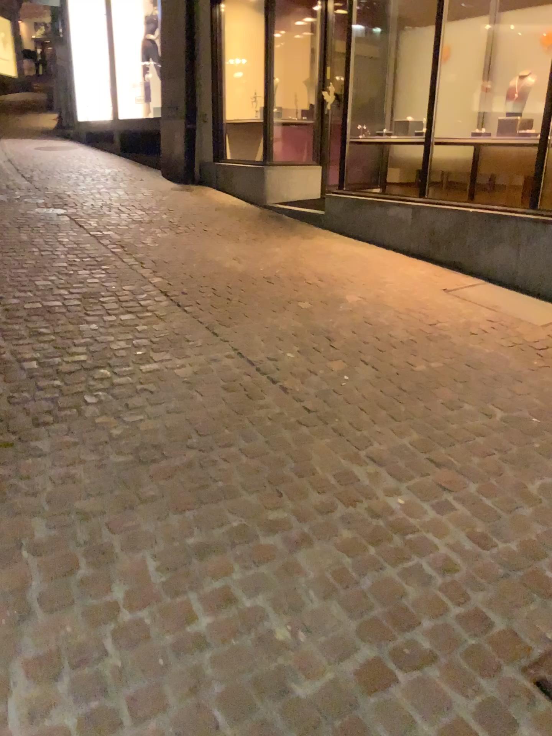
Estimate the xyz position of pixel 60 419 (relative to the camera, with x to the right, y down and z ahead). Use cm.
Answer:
(-86, 24, 244)

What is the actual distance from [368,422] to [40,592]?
1477 millimetres

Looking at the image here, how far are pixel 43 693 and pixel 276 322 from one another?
257 centimetres

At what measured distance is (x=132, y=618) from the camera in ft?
5.18

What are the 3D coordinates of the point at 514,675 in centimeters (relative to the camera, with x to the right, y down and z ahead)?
(60, 79, 152)

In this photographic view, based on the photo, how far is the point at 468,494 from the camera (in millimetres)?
2182

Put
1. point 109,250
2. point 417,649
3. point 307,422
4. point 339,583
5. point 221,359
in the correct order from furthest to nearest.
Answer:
point 109,250 > point 221,359 > point 307,422 > point 339,583 > point 417,649

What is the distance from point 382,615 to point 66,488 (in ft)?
3.59

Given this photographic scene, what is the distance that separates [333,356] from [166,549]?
168 centimetres

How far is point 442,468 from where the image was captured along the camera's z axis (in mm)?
2328

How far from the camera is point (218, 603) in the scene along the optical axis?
165 cm

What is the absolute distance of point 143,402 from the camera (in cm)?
263

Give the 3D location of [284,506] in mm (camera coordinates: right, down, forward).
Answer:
(33, 494, 2059)

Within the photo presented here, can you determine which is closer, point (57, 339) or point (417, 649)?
point (417, 649)

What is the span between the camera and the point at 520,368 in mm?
3238

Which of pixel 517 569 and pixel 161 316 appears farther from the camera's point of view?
pixel 161 316

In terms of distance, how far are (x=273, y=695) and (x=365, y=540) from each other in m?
0.63

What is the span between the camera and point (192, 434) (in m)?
2.43

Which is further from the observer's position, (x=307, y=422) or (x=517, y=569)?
(x=307, y=422)

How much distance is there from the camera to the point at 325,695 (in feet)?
4.60

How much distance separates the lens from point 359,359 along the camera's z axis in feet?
10.6

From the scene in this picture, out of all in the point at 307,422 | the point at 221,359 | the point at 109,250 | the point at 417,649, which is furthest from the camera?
the point at 109,250

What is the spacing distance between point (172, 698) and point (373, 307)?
3.02 meters
